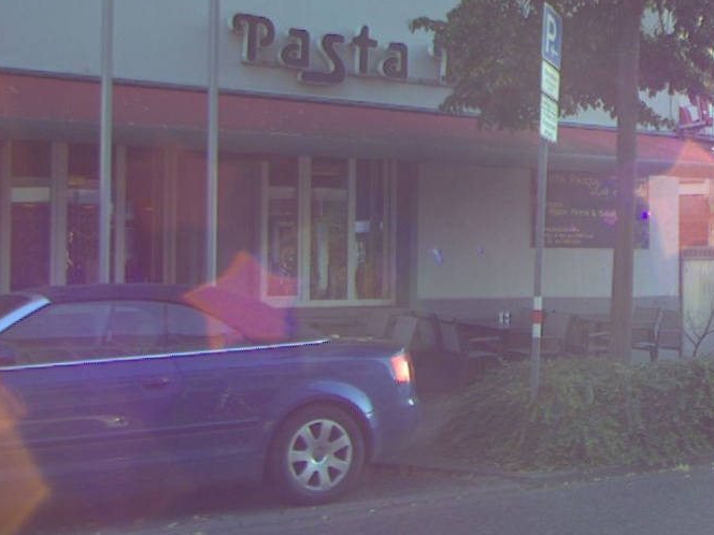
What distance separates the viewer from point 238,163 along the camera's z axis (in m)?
11.5

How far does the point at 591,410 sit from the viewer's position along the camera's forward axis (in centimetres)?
796

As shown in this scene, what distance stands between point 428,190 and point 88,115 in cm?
472

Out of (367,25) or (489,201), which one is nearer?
(367,25)

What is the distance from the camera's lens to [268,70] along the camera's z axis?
11637 mm

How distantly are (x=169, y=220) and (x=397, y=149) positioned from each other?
8.69 feet

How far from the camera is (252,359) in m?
6.69

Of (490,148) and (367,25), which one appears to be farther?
(367,25)

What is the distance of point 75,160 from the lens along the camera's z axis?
2169 centimetres

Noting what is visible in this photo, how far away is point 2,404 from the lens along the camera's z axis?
6048 mm

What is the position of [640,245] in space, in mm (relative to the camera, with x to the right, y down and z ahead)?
(3848, -278, 14019)

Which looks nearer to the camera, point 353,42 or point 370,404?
point 370,404

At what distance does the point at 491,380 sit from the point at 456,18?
3.46 metres

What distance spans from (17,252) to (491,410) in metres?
11.8

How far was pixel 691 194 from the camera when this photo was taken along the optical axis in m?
38.5

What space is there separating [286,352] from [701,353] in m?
3.81

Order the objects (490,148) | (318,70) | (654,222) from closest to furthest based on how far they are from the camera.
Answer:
(490,148), (318,70), (654,222)

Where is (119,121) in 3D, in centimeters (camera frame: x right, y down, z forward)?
(-190, -115, 906)

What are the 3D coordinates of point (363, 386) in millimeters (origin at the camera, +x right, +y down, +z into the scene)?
(63, 752, 7079)

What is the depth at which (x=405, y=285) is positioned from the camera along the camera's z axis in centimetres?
1238

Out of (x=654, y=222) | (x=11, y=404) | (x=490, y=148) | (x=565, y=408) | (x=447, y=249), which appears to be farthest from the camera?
(x=654, y=222)

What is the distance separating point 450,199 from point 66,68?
4.50 meters

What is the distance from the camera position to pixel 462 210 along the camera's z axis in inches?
502
